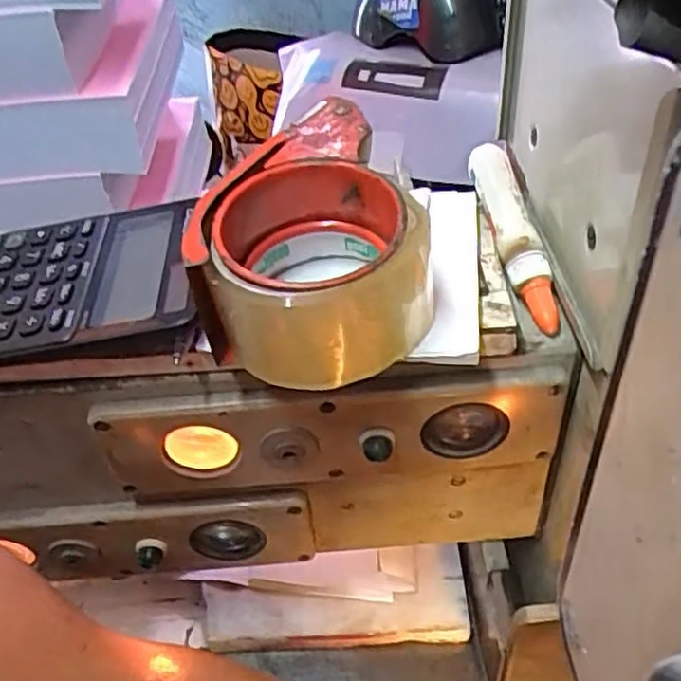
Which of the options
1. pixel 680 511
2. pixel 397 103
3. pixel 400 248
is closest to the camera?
pixel 680 511

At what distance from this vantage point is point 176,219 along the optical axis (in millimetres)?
366

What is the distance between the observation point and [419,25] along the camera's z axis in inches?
35.84

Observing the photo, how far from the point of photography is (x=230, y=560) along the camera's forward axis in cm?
43.1

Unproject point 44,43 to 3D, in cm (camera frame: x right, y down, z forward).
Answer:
(-18.9, -18.9, 44.4)

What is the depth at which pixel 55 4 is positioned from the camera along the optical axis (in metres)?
0.422

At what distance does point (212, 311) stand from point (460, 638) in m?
0.337

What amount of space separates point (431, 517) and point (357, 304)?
0.209 metres

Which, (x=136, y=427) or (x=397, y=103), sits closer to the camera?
(x=136, y=427)

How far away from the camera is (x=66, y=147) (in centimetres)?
49.1

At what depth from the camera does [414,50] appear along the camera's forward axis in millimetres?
930

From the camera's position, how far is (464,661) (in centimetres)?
49.7

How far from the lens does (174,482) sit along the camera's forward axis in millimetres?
374

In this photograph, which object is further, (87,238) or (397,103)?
(397,103)

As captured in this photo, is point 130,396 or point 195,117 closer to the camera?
point 130,396

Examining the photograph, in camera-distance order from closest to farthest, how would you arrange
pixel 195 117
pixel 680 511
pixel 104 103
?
pixel 680 511
pixel 104 103
pixel 195 117

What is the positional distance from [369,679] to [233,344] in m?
0.318

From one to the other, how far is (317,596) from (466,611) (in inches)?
4.26

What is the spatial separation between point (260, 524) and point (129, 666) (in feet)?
0.445

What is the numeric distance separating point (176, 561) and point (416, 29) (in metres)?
0.756

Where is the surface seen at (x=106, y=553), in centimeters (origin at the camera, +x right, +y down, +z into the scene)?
(-14.0, 12.8, 41.8)

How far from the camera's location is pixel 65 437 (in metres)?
0.360

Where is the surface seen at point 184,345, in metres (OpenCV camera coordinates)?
(-0.071, 0.002, 0.318)
